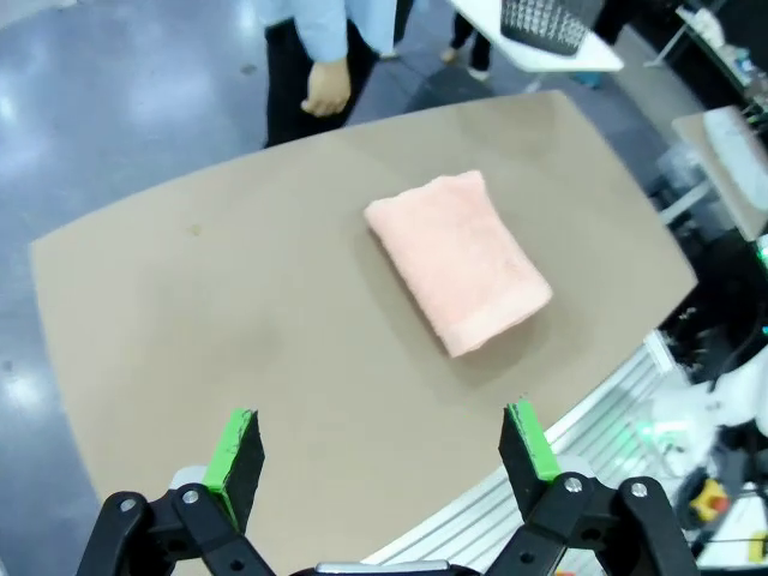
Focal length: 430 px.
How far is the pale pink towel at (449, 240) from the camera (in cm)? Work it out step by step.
Actual span ~ 23.7 cm
Edges: (418, 188), (504, 329)
Span in pixels = sqrt((504 - 418)**2 + (329 - 188)**2) = 165 px
Depth = focal length * actual span / span in pixels = 430 * 23.7 / 165 = 61.8 cm
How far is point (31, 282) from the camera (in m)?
1.233
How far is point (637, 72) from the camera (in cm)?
328.9
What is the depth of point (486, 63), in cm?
223.5
